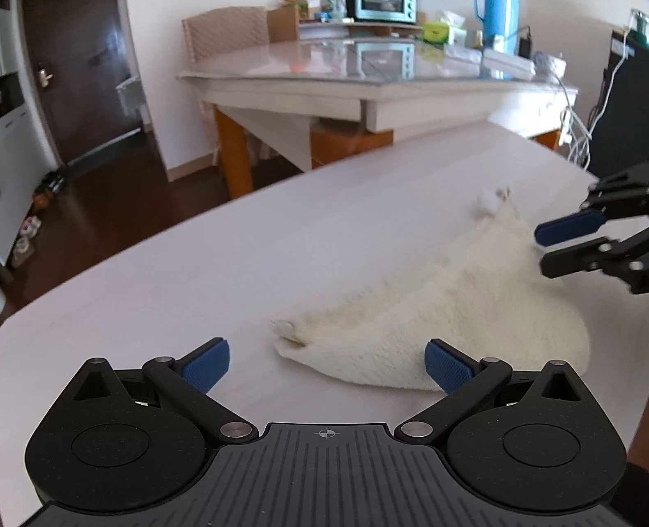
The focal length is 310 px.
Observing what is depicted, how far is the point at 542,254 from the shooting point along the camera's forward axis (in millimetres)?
220

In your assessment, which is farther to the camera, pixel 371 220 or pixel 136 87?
pixel 136 87

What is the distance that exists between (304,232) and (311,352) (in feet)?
0.372

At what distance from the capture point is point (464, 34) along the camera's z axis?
2.507ft

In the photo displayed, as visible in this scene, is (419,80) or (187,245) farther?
(419,80)

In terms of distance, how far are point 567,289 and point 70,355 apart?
404 millimetres

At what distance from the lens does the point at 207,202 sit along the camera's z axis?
1477 millimetres

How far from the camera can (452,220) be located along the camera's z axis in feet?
0.864

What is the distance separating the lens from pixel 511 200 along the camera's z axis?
0.284 m

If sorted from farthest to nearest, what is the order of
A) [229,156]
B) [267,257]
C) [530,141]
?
[229,156], [530,141], [267,257]

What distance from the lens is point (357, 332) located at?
18.2 cm

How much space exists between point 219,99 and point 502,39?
82.6 centimetres

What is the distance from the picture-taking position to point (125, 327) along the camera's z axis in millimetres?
193

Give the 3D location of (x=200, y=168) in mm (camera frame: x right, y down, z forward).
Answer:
(-763, -588, 1717)

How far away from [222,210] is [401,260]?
0.178 metres

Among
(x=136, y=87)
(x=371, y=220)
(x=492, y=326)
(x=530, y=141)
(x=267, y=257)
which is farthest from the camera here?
(x=136, y=87)

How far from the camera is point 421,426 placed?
0.060 metres

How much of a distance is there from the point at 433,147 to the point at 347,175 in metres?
0.144

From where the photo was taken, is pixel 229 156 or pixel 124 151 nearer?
pixel 229 156

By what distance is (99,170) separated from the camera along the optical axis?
6.652 feet

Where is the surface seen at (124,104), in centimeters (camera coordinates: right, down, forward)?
(-166.1, -132.6, 189.1)

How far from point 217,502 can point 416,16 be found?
7.121 ft

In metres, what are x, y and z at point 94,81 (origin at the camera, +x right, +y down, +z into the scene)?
(-2.184, -1.737, 1.894)
